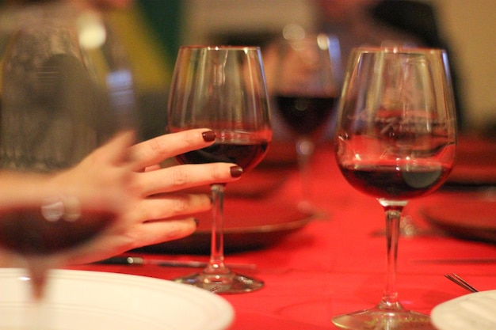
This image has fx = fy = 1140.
The distance between the lens and the spot at 112,154 is 63cm.
The straight-line distance between the spot at 57,180 and the silver fork located at 460,282 is 42cm.
The depth of the wine glass located at 234,127 is 95cm.
